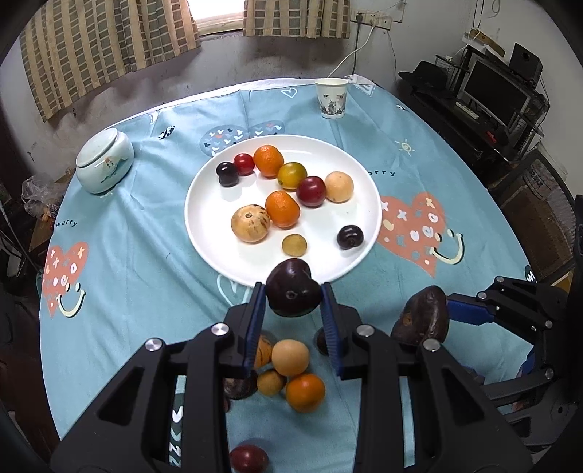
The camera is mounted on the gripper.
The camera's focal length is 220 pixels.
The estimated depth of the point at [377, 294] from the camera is 24.2 cm.
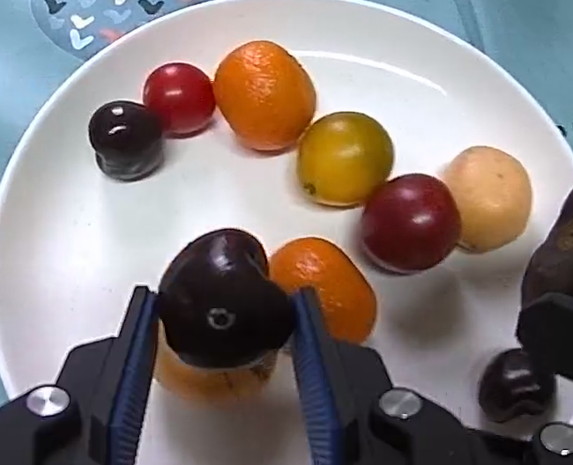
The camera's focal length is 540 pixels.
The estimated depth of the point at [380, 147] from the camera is 21.3 cm.
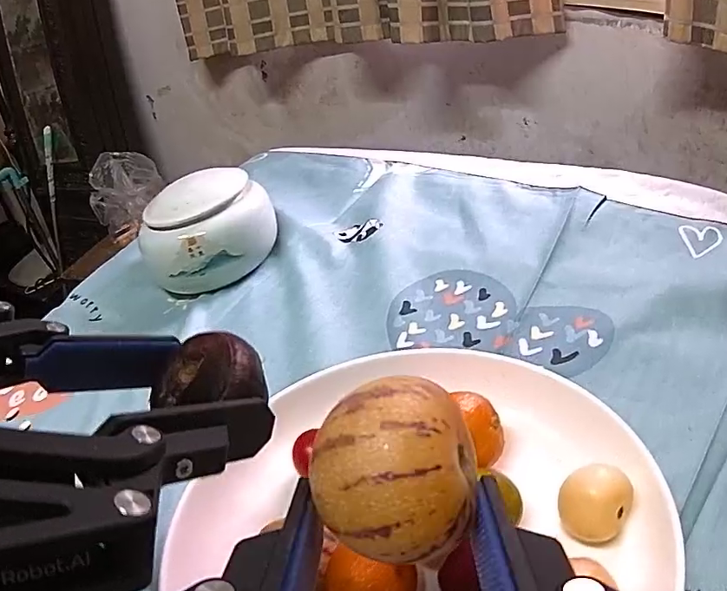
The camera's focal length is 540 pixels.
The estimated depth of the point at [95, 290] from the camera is 52.4 cm.
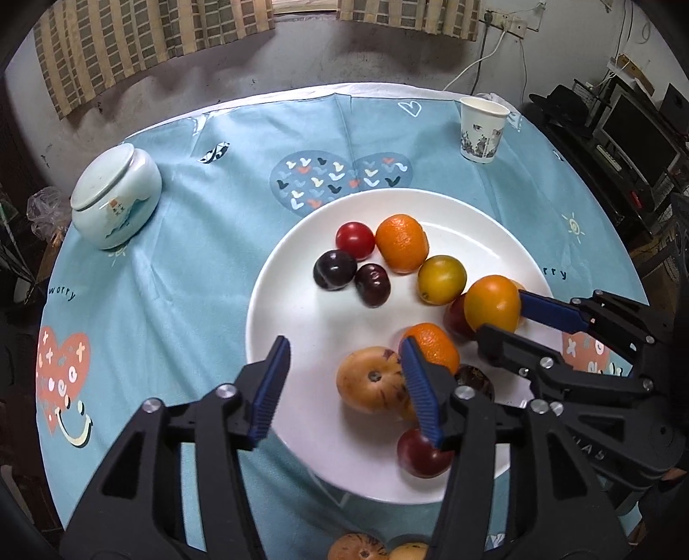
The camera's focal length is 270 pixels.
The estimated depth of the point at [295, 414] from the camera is 15.3 cm.
